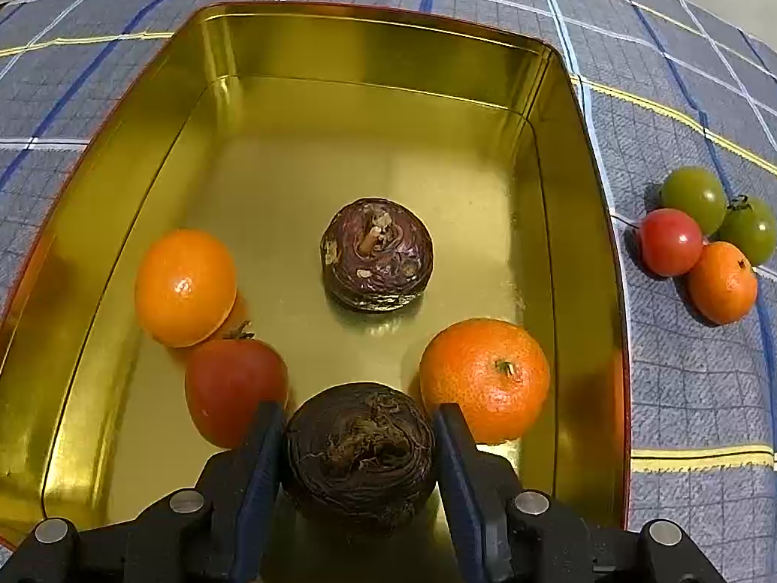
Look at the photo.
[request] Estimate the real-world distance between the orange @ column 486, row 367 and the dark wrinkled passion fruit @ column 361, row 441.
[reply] 4.6cm.
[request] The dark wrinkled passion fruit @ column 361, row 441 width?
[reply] 3.4cm.
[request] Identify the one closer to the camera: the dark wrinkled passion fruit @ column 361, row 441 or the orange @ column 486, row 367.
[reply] The dark wrinkled passion fruit.
